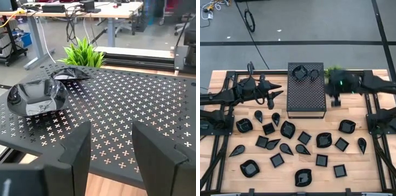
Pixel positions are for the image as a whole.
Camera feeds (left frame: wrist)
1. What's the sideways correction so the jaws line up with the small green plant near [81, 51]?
Estimate: 4.7 centimeters left.
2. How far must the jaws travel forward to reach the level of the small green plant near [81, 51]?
34.7 centimeters forward.
